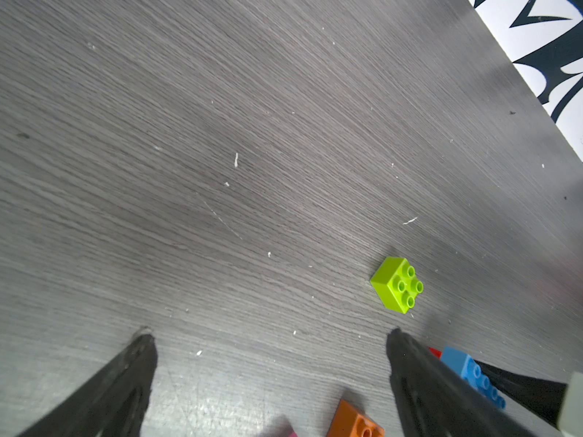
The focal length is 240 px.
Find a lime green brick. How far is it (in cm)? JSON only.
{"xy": [397, 286], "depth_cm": 19.7}
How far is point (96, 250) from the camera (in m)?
0.132
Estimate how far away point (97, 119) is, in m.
0.138
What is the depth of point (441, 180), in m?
0.273
